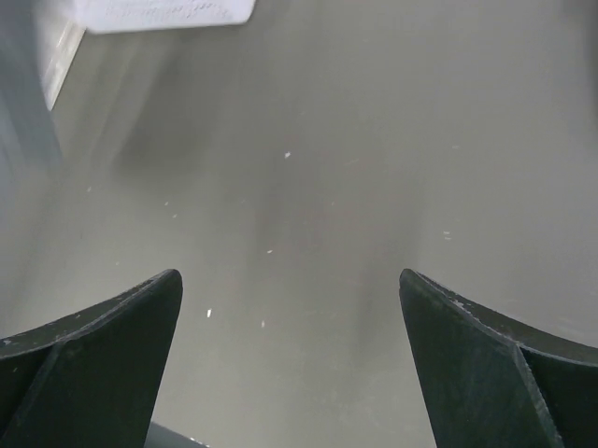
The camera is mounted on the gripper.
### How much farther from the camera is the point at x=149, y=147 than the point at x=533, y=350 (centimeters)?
39.3 cm

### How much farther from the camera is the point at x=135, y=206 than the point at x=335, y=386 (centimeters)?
12.7 cm

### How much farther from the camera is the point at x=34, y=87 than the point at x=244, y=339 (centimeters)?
16.7 cm

